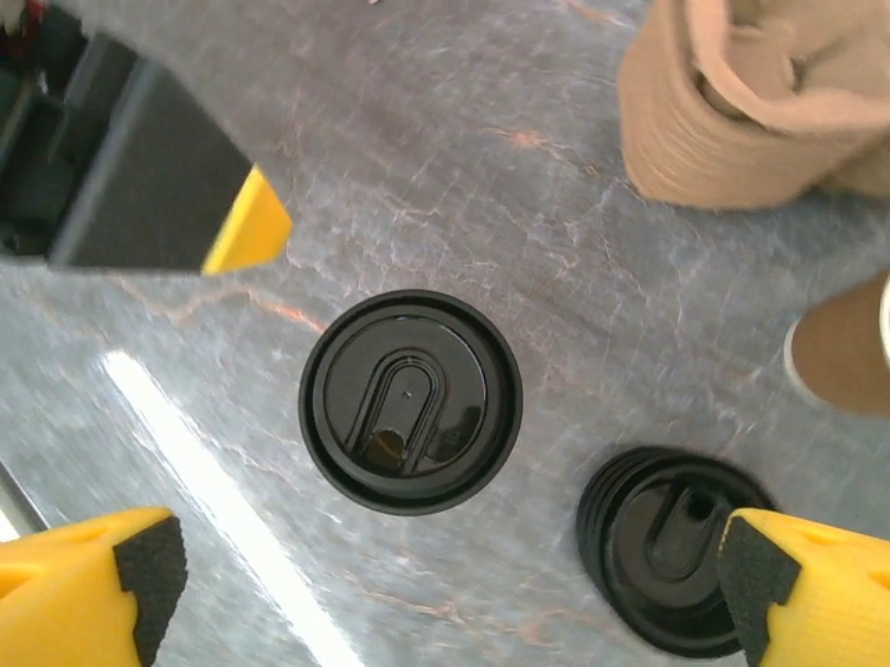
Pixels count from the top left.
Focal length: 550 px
Which horizontal direction does the lid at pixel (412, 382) take toward the unlidded cup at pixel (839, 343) in this image, right or left? right
The lid doesn't move. Which way, right or left, does the brown pulp cup carrier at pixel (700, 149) need to travel in the image to reach it? left
Is the lid under 22cm wide? Reply YES or NO. YES.
in the photo, does the unlidded cup have to go down or up to get to the brown pulp cup carrier? up
In the wrist camera image, which vertical direction is the brown pulp cup carrier from the lid? Reply with down or up. up
